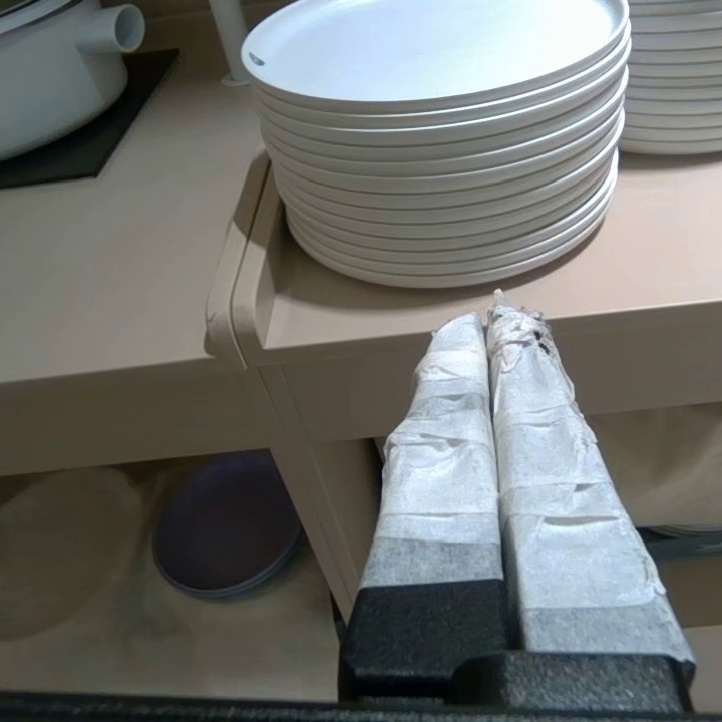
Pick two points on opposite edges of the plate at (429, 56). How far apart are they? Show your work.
True size ≈ 20.9 cm
Opposite edges: (243, 56), (603, 56)
Apparent size = 603 − 243 = 360 px
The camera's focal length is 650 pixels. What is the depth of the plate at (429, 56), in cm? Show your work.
Distance = focal length × true size ÷ apparent size = 650 × 20.9 ÷ 360 = 37.7 cm
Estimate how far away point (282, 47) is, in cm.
39.1
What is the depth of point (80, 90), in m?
0.634
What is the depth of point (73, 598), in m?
0.742
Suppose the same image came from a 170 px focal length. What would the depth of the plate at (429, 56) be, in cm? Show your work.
Distance = focal length × true size ÷ apparent size = 170 × 20.9 ÷ 360 = 9.9 cm
